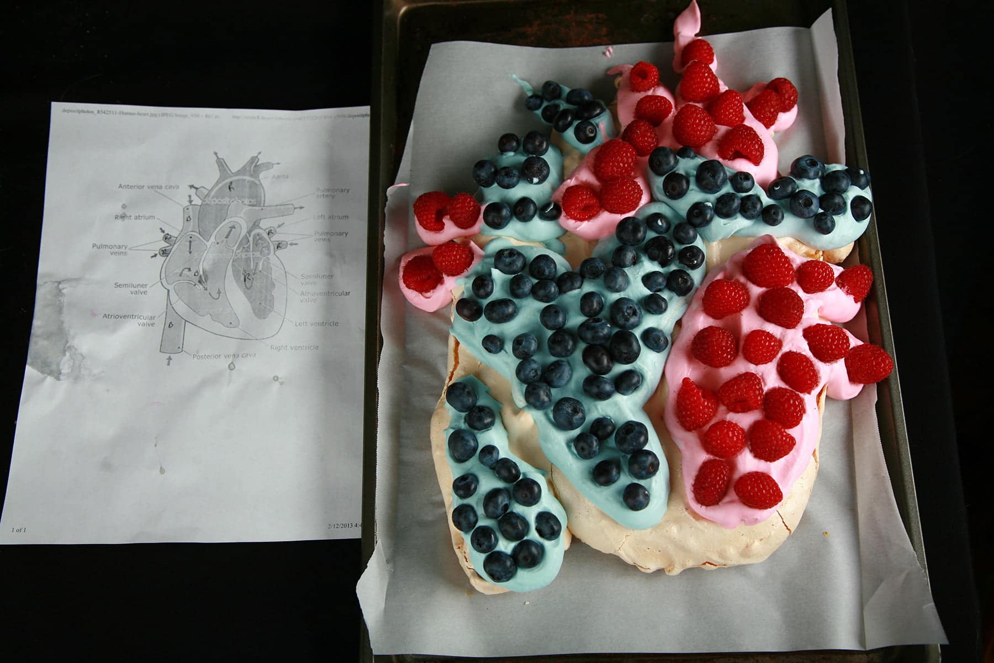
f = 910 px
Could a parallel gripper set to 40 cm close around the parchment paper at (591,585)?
Yes
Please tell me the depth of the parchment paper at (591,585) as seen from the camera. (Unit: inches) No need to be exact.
23 in
